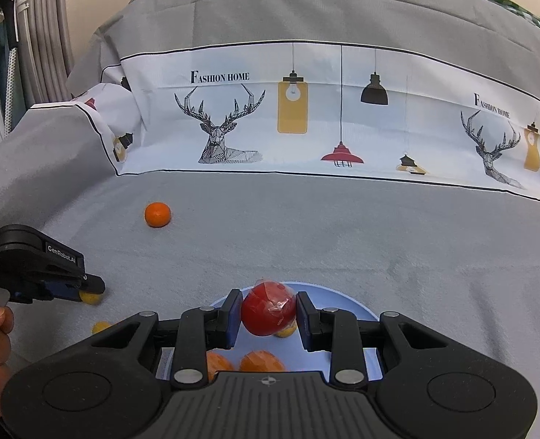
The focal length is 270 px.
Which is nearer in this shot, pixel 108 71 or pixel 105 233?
pixel 105 233

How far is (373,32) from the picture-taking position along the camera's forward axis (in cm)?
43.0

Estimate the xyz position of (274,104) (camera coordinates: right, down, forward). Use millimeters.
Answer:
(9, -238, 533)

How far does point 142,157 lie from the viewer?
0.546m

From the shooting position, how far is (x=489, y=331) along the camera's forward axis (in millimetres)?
211

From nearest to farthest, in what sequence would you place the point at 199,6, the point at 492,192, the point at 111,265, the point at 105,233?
1. the point at 111,265
2. the point at 105,233
3. the point at 492,192
4. the point at 199,6

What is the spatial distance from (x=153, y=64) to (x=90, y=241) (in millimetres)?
408

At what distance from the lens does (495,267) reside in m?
0.280

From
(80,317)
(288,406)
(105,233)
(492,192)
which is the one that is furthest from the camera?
(492,192)

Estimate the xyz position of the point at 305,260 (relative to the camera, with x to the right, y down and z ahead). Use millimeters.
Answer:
(42, 49, 319)

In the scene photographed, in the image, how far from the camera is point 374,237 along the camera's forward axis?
34.3 centimetres

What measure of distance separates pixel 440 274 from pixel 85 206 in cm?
56.7

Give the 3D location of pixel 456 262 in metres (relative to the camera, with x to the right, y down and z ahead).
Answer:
(0.247, 0.054, 0.297)

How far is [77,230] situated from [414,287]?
1.634ft

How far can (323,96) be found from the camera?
20.08 inches

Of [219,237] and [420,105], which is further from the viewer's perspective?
[420,105]

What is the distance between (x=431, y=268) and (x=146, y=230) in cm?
39.1

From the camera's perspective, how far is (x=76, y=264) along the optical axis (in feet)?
0.600

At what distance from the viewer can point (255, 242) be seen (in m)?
0.346

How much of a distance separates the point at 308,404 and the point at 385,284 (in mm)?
269

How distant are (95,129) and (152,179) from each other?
158mm

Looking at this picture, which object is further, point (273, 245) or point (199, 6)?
point (199, 6)

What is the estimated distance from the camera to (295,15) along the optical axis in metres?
0.446
